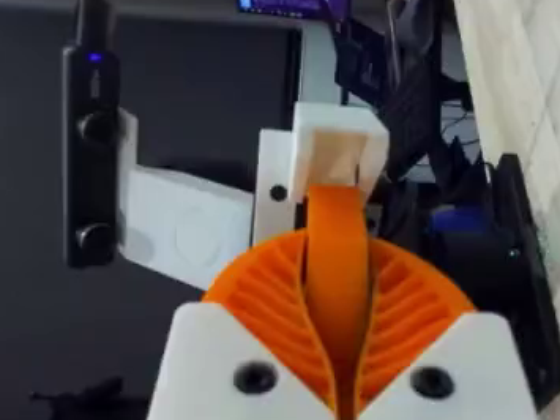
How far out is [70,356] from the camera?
2548mm

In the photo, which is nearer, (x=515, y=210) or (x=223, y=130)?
(x=515, y=210)

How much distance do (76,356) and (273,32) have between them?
2080 millimetres

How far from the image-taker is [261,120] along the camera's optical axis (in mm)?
3120

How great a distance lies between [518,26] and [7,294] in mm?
2711

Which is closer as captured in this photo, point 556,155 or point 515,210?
point 556,155

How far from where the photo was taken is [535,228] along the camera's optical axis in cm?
41.2

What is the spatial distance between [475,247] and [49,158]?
3.070 m

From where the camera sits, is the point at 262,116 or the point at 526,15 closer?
the point at 526,15

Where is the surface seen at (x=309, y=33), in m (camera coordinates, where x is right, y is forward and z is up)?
(0.176, 3.321, 1.005)

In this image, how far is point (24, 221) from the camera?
2.939 m

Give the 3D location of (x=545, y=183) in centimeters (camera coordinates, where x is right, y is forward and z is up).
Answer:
(19.0, 40.0, 1.9)

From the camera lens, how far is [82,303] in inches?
106.09

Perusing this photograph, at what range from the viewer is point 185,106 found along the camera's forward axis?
3.150m

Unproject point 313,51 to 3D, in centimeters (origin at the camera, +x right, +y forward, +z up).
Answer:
(19.1, 326.7, 89.2)

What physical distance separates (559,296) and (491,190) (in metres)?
0.136

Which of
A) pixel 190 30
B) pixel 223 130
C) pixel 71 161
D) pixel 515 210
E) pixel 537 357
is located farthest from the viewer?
pixel 190 30

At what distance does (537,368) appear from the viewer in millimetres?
371

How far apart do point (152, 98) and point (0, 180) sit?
2.833ft

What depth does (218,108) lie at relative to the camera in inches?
124.02

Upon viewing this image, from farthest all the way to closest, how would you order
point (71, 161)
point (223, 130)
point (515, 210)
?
1. point (223, 130)
2. point (515, 210)
3. point (71, 161)

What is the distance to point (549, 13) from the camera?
409mm

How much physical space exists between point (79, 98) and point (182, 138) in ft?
9.167
